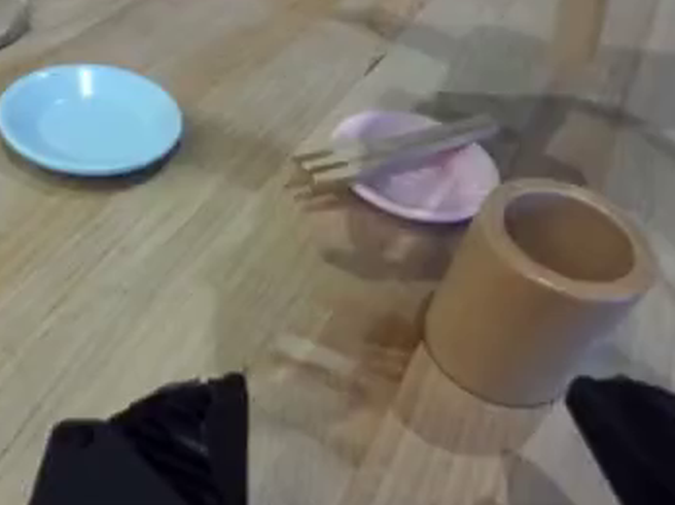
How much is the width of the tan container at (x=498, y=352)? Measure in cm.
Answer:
5.3 centimeters.
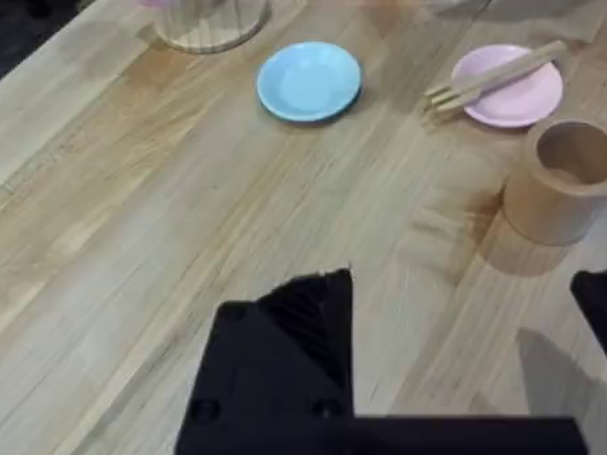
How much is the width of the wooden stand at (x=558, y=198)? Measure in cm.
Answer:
5.2 centimeters.
